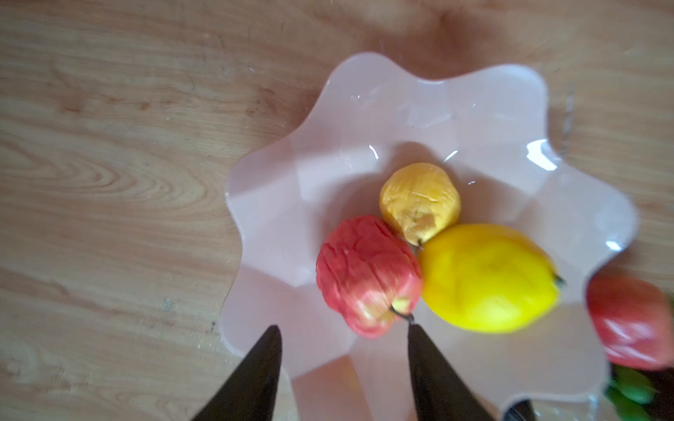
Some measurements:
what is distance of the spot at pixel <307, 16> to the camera 20.0 cm
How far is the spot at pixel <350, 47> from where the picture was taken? 20.0 cm
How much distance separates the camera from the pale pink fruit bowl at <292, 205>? 18.0 cm
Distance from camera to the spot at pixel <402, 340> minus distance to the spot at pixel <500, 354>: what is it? 2.8 cm
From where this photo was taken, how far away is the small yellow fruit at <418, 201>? 15.6 cm
